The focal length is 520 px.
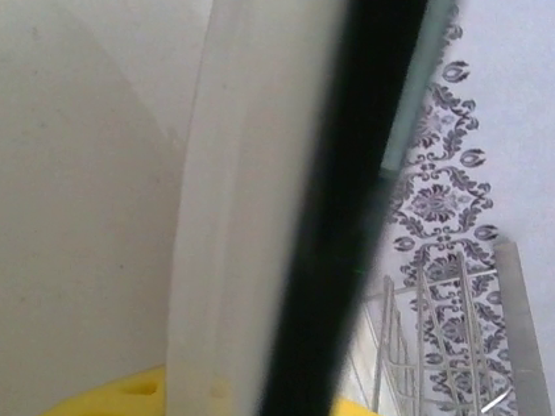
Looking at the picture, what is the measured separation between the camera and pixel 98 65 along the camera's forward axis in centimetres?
16.2

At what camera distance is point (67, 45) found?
0.15 m

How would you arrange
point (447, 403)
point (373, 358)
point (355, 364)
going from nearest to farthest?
point (355, 364)
point (373, 358)
point (447, 403)

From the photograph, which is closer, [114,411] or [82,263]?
[114,411]

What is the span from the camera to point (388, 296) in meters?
0.42

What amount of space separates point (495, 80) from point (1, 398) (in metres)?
0.31

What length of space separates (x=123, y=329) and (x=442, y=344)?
33.7 cm

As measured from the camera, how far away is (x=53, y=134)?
13.9cm

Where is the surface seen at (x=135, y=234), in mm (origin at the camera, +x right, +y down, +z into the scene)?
(-47, 9, 167)

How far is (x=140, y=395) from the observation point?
0.252ft

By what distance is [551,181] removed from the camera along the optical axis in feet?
1.16

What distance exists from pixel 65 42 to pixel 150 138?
47 mm

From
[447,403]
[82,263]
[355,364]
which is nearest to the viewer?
[82,263]

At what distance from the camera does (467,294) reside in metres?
0.41

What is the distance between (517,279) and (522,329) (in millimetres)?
43

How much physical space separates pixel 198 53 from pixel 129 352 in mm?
136

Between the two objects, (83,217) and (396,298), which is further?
(396,298)

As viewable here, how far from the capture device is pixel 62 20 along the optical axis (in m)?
0.15

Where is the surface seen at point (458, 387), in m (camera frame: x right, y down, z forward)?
(0.154, 0.155, 0.467)

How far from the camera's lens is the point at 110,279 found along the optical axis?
152mm

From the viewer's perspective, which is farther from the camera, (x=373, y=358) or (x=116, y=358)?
(x=373, y=358)

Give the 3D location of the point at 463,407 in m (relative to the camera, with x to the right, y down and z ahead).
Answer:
(0.162, 0.175, 0.477)
